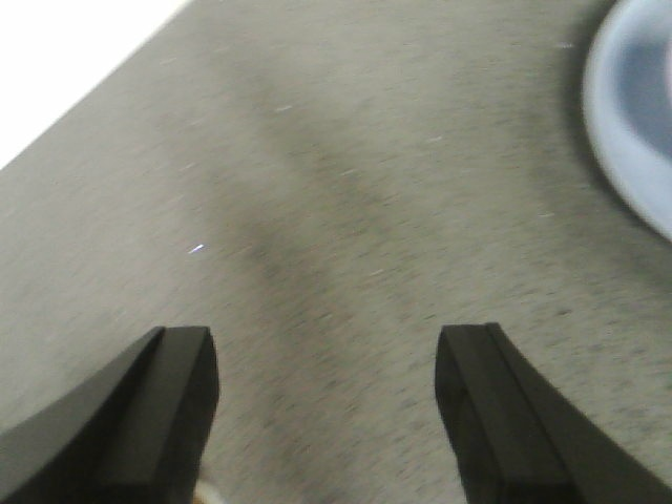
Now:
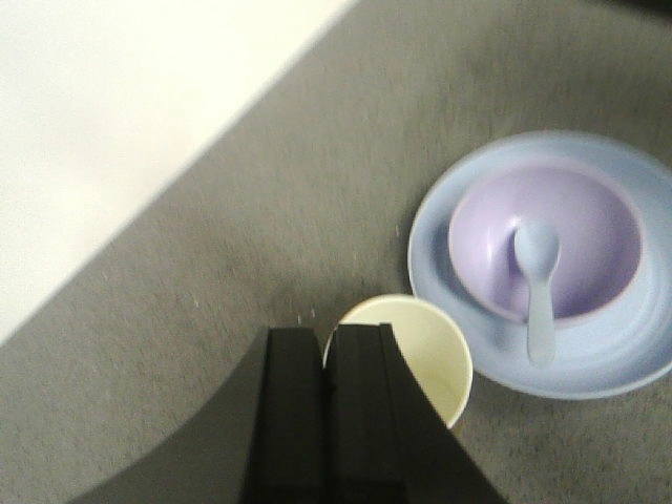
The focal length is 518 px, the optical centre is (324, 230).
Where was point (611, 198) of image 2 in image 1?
out of view
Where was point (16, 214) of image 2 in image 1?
out of view
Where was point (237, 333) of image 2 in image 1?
[343, 151]
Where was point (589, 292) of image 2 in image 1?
out of view
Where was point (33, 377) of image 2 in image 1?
[106, 166]
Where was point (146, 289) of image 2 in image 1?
[234, 83]
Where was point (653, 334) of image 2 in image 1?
out of view
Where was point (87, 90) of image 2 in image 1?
out of view
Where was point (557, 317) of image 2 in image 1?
out of view
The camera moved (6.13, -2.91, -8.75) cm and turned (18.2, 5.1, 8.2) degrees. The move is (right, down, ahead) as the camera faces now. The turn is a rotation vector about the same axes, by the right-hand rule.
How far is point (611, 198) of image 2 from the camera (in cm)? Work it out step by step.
Same point in image 1: out of view, so can't triangulate
Depth ~ 39.7 cm
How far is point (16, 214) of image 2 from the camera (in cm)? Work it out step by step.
Same point in image 1: out of view, so can't triangulate
Depth ~ 51.0 cm
